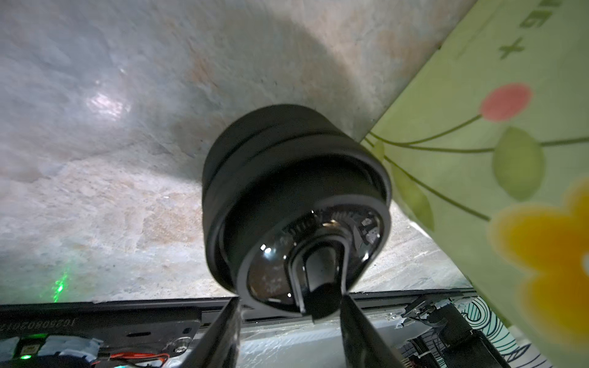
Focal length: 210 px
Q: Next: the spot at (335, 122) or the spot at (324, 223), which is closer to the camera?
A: the spot at (324, 223)
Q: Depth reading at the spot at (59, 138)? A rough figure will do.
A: 83 millimetres
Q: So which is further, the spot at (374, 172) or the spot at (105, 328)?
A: the spot at (105, 328)
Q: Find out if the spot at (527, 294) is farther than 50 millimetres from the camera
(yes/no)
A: yes
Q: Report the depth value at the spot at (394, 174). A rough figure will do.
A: 108 millimetres
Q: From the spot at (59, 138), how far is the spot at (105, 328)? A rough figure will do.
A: 133 millimetres
